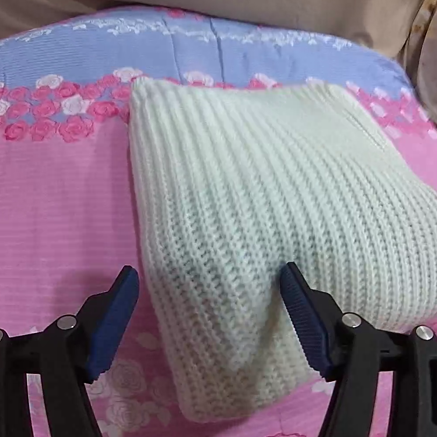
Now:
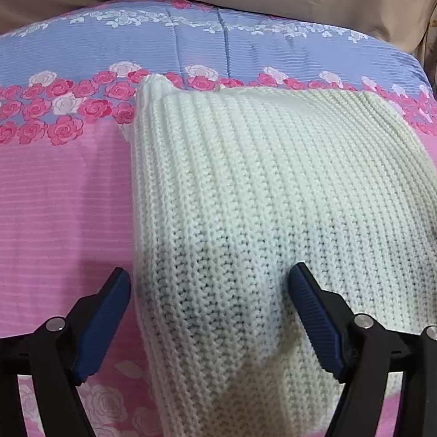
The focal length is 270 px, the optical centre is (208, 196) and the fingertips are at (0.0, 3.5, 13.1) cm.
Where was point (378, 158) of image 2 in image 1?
[362, 156]
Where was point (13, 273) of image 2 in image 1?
[32, 257]
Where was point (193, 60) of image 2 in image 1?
[190, 66]
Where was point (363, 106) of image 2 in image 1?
[347, 109]
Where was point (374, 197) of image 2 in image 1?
[358, 192]
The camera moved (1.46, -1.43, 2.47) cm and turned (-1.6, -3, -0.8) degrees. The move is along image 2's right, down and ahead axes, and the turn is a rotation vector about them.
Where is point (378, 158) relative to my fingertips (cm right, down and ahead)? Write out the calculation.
Match in image 1: (362, 156)
Lens distortion: too large to triangulate
Depth by eye ≈ 16.2 cm
Right of the camera ≈ 12.1 cm
Down from the camera ≈ -2.7 cm
Offset = (right, down, depth) − fingertips = (12.1, -2.7, 16.2) − (0.0, 3.5, 13.1) = (12.1, -6.2, 3.1) cm
Between the fingers? no
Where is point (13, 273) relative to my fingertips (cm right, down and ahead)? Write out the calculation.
Match in image 1: (32, 257)
Lens distortion: too large to triangulate
Depth by eye ≈ 14.2 cm
Right of the camera ≈ -13.2 cm
Down from the camera ≈ 5.2 cm
Offset = (right, down, depth) − fingertips = (-13.2, 5.2, 14.2) − (0.0, 3.5, 13.1) = (-13.2, 1.7, 1.1) cm
Between the fingers? no
